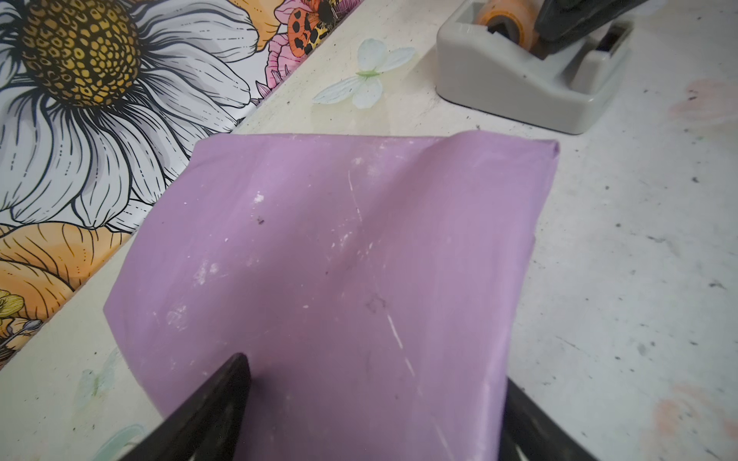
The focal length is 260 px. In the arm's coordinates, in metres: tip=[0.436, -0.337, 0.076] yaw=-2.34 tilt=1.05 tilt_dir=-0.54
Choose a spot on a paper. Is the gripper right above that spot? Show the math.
Paper: pixel (339, 259)
Going straight down, the gripper lands at: (357, 372)
Offset right in the image ≈ -0.002 m
Offset up in the image ≈ 0.035 m
Image right, in the arm's axes = (cos(yaw), sin(yaw)) = (cos(-2.34), sin(-2.34)) = (-0.696, -0.718)
Image up, in the arm's axes = (-sin(yaw), cos(yaw)) = (0.718, -0.696)
Move = offset right × image right + offset up × image up = -0.002 × (-0.696, -0.718) + 0.035 × (0.718, -0.696) = (0.027, -0.023) m
New position = tip + move = (0.436, -0.337) + (0.027, -0.023) = (0.463, -0.360) m
Distance to move = √(0.027² + (-0.023)²) = 0.035 m
Lined up (within 0.02 m)? 0.035 ≥ 0.02, so no
